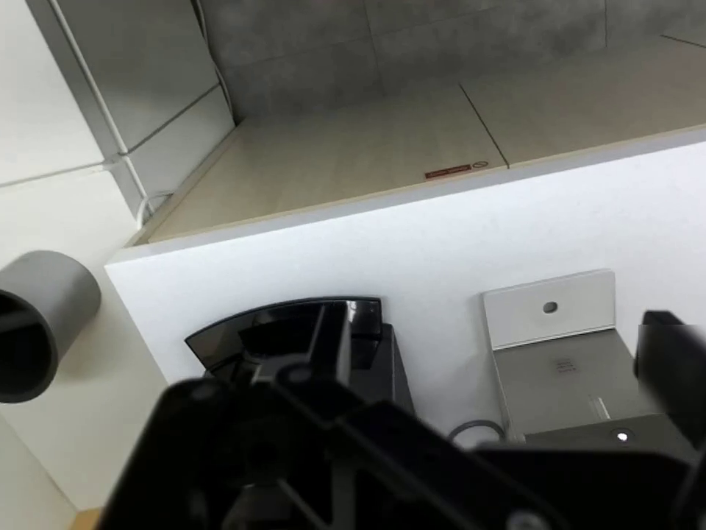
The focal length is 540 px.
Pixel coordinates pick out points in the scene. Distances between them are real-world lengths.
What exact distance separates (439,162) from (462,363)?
29.3 cm

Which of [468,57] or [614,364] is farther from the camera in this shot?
[468,57]

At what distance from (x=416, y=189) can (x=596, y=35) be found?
2.773ft

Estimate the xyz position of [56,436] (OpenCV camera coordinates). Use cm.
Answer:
(-55.6, 32.3, 106.7)

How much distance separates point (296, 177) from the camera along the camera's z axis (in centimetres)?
87.5

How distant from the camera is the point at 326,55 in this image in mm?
1299

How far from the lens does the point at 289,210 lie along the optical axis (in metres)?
0.750

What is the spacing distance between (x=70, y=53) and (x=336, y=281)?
1.564 feet

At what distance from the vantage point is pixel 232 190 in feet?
2.922

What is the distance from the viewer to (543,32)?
123.2cm

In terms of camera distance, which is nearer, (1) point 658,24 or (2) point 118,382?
(2) point 118,382

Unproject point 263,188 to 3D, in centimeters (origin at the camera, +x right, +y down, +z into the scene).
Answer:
(-14.0, -12.2, 86.8)

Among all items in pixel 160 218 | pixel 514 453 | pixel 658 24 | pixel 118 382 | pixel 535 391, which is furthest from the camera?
pixel 658 24

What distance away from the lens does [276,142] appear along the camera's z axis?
1127 mm

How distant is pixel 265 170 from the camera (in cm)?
95.3

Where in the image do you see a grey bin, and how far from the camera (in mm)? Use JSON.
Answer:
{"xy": [59, 294], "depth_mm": 817}

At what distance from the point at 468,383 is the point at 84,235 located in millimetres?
617

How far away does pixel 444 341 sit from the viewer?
2.481ft
